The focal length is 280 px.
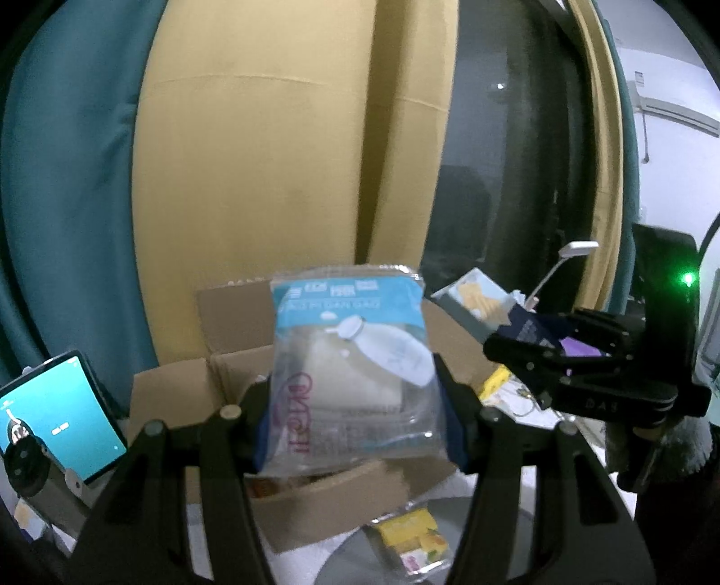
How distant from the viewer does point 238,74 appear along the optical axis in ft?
0.69

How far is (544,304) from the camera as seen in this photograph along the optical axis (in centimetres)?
100.2

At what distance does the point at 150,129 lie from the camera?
19.3 cm

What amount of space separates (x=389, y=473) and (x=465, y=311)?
178mm

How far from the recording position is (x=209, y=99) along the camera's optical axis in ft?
0.69

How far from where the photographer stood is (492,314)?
0.18 m

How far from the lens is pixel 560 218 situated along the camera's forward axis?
888mm

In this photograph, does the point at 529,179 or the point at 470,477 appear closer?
the point at 470,477

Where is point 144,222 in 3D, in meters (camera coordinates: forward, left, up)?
(0.237, 0.243, 0.077)

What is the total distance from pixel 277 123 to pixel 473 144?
20.76 inches

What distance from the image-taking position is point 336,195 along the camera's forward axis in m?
0.35

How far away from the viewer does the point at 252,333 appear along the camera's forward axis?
365 mm

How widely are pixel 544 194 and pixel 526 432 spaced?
3.500 ft

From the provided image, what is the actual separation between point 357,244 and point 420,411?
358 millimetres

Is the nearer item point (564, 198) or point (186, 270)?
point (186, 270)

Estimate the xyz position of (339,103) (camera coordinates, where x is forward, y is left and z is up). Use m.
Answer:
(0.297, 0.024, 0.241)

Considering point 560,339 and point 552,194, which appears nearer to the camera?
point 560,339

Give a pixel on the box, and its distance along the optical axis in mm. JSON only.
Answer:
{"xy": [342, 491], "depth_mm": 200}
